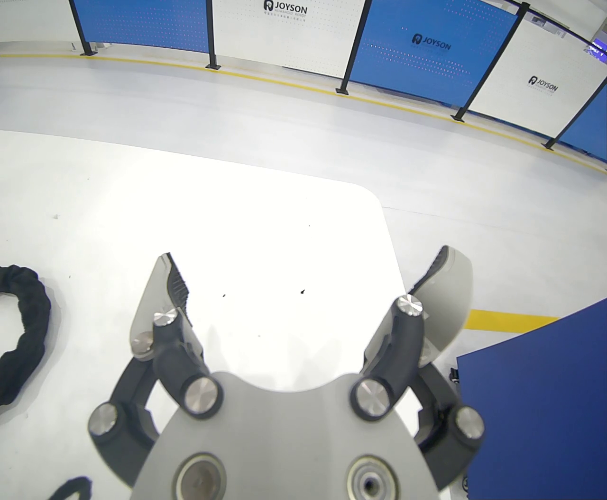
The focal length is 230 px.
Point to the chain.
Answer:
[26,313]

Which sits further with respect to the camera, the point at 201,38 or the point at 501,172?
the point at 201,38

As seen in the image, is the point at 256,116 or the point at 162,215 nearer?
the point at 162,215

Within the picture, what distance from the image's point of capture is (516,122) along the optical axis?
2484 mm

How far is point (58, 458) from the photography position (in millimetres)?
156

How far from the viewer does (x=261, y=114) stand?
189.7cm

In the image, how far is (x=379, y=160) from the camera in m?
1.721

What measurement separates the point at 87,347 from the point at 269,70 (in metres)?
2.983

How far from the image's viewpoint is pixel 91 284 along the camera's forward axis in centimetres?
24.6

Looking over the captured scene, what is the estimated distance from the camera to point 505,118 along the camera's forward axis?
2477 millimetres

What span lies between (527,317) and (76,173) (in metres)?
1.865

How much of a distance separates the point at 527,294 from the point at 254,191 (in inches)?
65.82

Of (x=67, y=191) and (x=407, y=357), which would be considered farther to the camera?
(x=67, y=191)

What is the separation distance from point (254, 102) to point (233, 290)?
219.6cm

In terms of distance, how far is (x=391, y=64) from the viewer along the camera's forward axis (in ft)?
7.179

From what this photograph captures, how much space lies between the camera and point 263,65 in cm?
238.1

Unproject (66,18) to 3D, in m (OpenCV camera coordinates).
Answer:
(-2.323, -2.373, 2.043)

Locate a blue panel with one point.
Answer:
(535, 403)

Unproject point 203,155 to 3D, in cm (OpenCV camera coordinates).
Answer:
(-56.4, -56.7, 145.9)
